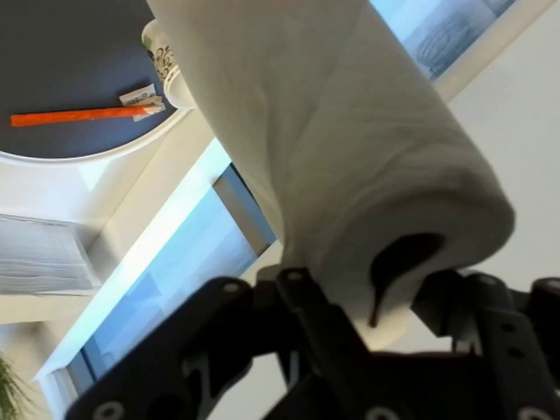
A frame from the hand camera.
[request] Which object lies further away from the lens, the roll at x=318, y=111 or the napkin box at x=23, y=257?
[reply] Looks like the napkin box.
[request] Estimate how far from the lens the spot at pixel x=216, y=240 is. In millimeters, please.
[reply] I'd say 1147 millimeters.
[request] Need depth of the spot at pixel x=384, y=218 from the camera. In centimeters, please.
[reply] Looks like 12.1 centimeters.
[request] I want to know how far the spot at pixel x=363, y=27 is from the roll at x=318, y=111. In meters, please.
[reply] ~0.033 meters
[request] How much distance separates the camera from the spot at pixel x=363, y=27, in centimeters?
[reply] Around 14.0 centimeters.
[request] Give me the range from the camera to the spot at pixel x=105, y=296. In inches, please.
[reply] Looks like 43.2 inches.
